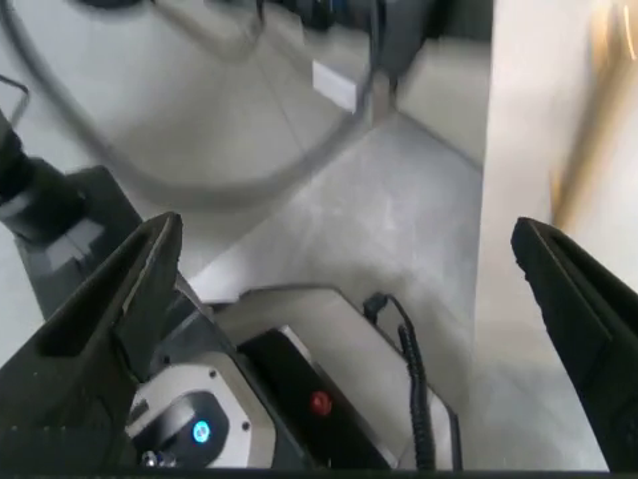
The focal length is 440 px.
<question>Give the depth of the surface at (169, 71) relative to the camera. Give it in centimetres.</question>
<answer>Roughly 71 centimetres from the viewpoint.</answer>
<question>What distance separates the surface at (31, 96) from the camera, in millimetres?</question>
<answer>It's roughly 632 millimetres from the lens.</answer>
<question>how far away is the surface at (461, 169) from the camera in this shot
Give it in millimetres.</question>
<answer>Somewhere near 956 millimetres.</answer>
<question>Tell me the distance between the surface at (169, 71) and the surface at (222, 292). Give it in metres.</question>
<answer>It comes to 0.50 metres.</answer>
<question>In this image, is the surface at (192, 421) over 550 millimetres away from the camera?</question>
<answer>nope</answer>
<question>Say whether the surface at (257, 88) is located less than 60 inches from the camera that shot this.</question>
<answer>yep</answer>
